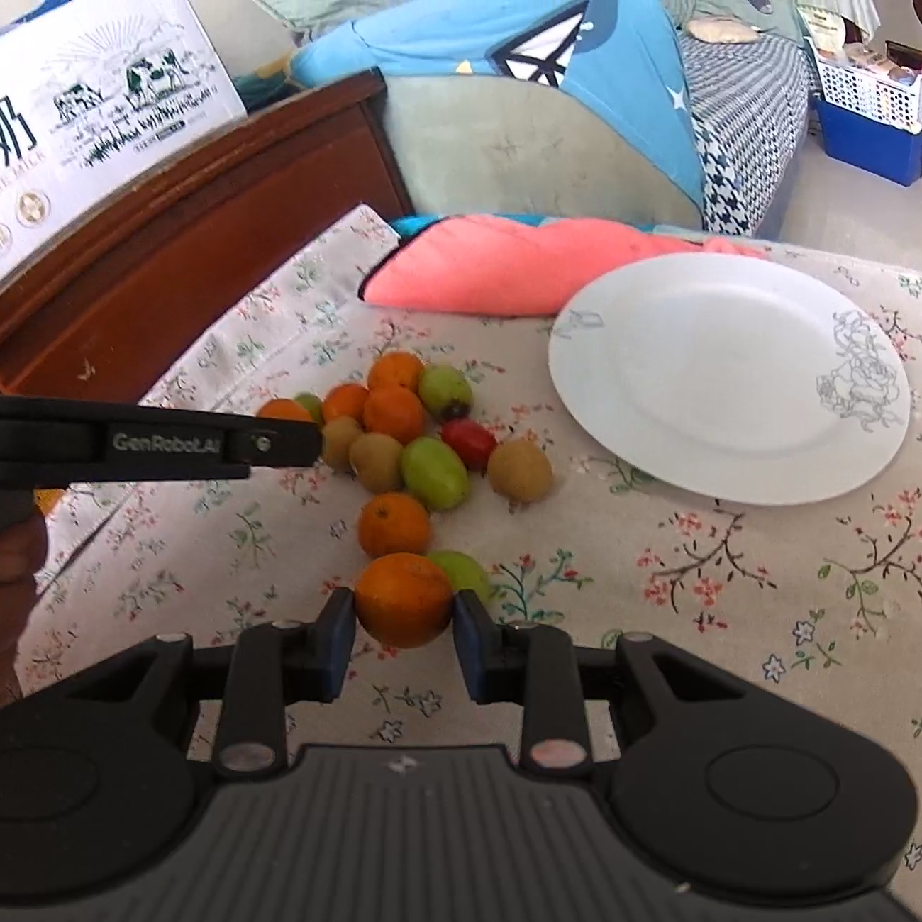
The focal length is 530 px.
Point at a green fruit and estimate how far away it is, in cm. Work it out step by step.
Location: (470, 570)
Edges: (443, 549), (488, 601)
Size in the image = sqrt((488 - 443)**2 + (601 - 549)**2) = 69 px
Actual size ~ 2.6 cm
Depth = focal length * actual size / size in the image = 530 * 2.6 / 69 = 20.0 cm
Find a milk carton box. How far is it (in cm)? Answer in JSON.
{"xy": [53, 135], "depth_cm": 29.6}
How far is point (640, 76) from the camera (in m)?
0.288
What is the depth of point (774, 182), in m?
0.636
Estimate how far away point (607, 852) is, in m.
0.040
